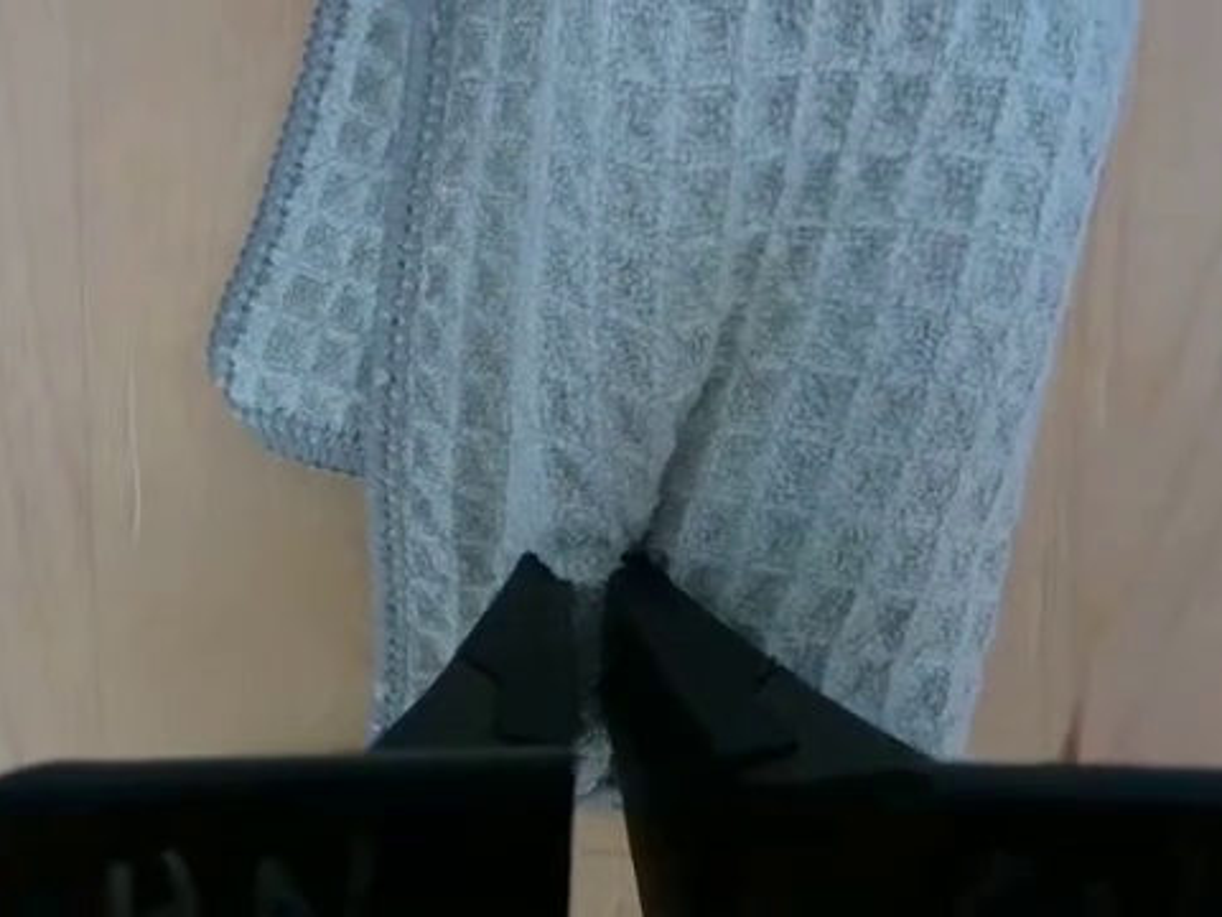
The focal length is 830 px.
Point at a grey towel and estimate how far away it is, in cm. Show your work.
Position in the image: (650, 284)
Edges: (220, 328), (1044, 377)
Size in the image = sqrt((1044 - 220)**2 + (377 - 328)**2) = 825 px
True size ~ 10.5 cm
Depth = focal length * true size / size in the image = 830 * 10.5 / 825 = 10.6 cm
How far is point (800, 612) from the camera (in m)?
0.102
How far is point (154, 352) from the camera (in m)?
0.120
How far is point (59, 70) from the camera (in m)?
0.117
